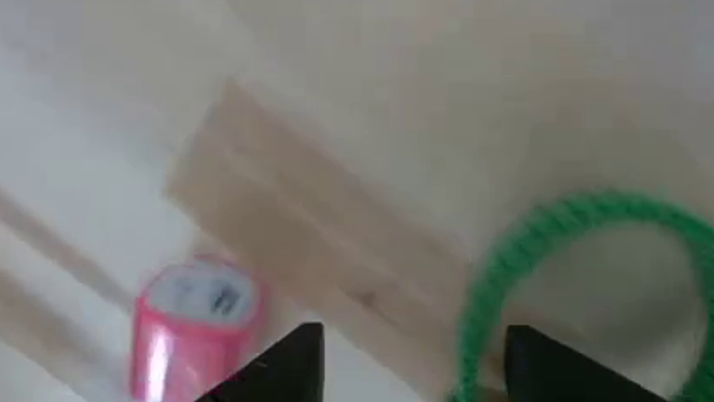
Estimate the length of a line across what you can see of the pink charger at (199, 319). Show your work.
Actual span ~ 3.7 cm
Edges: (130, 370), (255, 280)
Apparent span = sqrt((255 - 130)**2 + (370 - 280)**2) = 154 px
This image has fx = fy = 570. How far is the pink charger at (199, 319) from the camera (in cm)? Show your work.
Distance = focal length * actual span / apparent span = 570 * 3.7 / 154 = 13.7 cm
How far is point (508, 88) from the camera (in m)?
0.118
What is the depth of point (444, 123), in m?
0.124
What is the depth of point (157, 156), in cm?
14.3
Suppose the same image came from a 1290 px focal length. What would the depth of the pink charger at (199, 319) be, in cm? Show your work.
Distance = focal length * actual span / apparent span = 1290 * 3.7 / 154 = 31.0 cm
